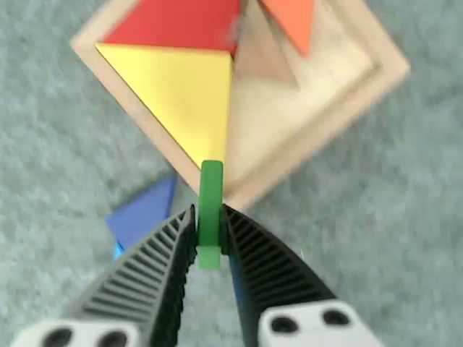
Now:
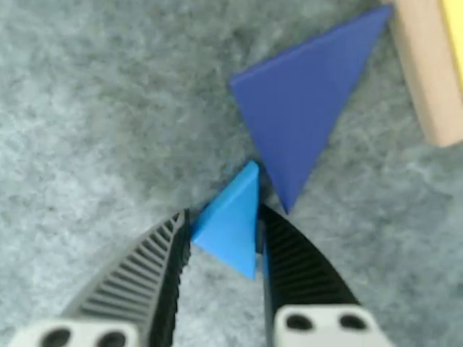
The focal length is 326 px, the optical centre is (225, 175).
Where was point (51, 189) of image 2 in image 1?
[37, 279]
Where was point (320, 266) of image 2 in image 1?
on the gripper
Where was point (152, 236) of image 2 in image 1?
on the gripper
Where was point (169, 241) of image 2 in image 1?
on the gripper
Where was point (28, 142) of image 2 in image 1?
[24, 254]
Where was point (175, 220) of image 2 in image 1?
on the gripper
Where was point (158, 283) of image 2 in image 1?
on the gripper
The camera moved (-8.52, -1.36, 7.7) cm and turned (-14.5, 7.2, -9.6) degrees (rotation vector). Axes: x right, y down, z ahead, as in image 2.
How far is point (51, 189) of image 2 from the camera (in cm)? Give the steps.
In image 1: (37, 279)
Lens distortion: small
Without the rotation = (37, 279) rotated by (14.5, -7.2, 9.6) degrees = (-23, 161)
Parallax in x = -23 − 51 = -74 px
Pixels from centre = -23 − 225 = -248 px
Depth = (focal length × move right − pixels from centre × move ahead) ÷ parallax = (326 × (-8.52) − (-248) × 7.7) ÷ (-74) = (-2777.52 − (-1909.6)) ÷ (-74) = -867.92 ÷ (-74) = 11.7 cm
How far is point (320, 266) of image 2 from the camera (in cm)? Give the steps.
In image 1: it moves with the camera, so can't triangulate
Estimated depth ≈ 9.4 cm
